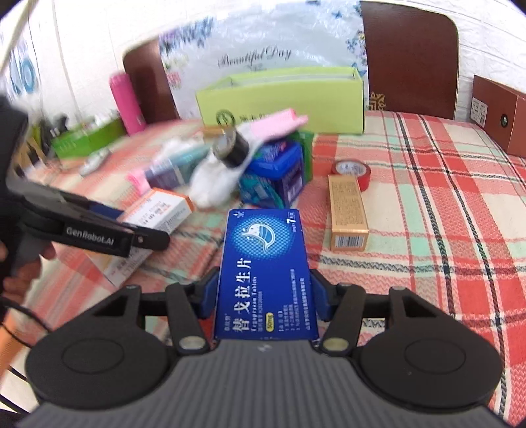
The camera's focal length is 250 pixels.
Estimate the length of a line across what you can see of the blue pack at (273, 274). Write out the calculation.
True size ≈ 4.7 cm
Edges: (219, 274), (309, 274)
Size in pixels = 309 - 219 = 90 px
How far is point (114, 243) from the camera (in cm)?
13.5
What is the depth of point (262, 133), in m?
0.23
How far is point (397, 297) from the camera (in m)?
0.08
